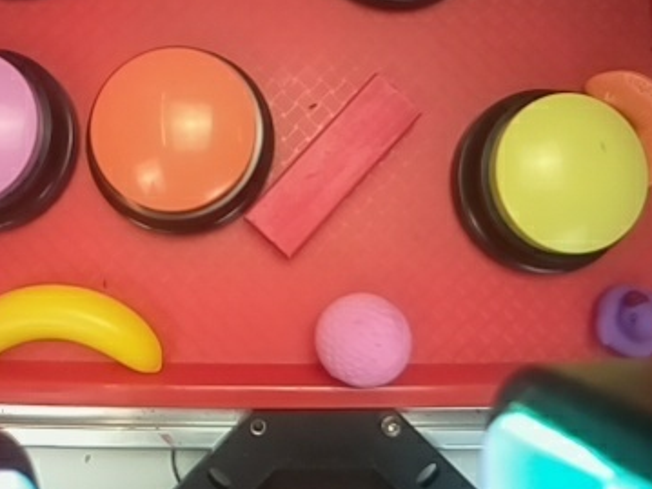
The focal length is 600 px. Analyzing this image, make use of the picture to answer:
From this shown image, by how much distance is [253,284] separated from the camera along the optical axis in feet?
0.93

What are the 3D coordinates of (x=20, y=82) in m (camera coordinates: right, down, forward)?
(-0.131, -0.070, 0.245)

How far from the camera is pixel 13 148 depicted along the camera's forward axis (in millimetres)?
244

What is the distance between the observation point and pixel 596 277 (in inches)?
11.89

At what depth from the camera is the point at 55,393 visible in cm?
25.7

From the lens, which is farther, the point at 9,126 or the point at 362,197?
the point at 362,197

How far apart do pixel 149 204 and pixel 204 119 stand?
0.04 meters

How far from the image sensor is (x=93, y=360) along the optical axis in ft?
0.88

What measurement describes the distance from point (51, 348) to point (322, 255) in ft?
0.44

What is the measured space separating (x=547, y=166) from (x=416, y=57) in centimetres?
8.4

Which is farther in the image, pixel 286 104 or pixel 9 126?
pixel 286 104

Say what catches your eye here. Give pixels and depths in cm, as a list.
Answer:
- banana [66, 326]: 25.0 cm
- yellow button [569, 171]: 26.8 cm
- red block [335, 164]: 28.1 cm
- purple duck [627, 319]: 29.4 cm
- orange button [180, 131]: 25.3 cm
- pink ball [364, 340]: 26.3 cm

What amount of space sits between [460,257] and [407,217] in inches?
1.26

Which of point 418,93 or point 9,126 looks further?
point 418,93

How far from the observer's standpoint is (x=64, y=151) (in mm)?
265

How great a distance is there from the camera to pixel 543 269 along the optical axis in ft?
0.94

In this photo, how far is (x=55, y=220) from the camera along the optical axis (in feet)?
0.90

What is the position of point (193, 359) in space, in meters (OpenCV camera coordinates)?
(-0.062, 0.054, 0.277)
